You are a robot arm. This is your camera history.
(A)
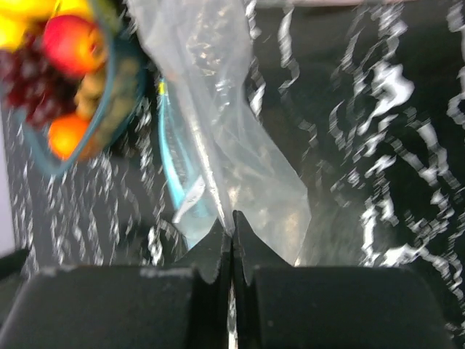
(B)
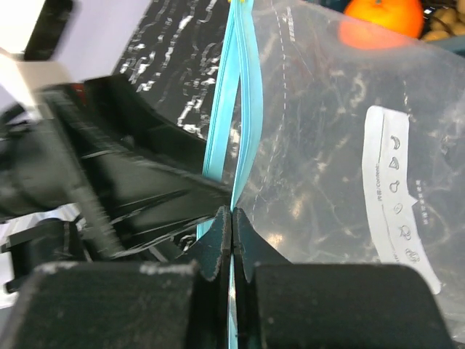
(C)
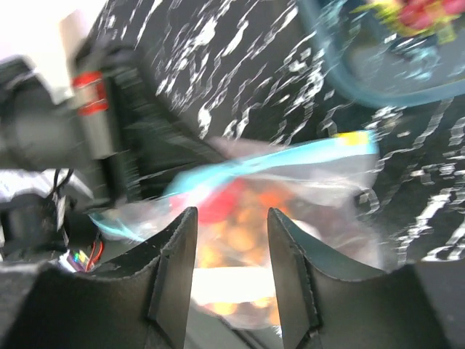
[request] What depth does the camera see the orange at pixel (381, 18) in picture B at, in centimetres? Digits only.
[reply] 26.5
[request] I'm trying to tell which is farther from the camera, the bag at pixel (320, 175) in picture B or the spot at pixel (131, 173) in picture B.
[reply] bag at pixel (320, 175) in picture B
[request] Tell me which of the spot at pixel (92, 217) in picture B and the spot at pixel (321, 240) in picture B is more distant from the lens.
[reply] spot at pixel (321, 240) in picture B
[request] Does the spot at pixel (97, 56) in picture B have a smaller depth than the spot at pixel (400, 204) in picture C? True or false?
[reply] false
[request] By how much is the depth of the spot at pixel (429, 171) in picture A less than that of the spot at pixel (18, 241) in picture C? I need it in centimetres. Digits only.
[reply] 11.1
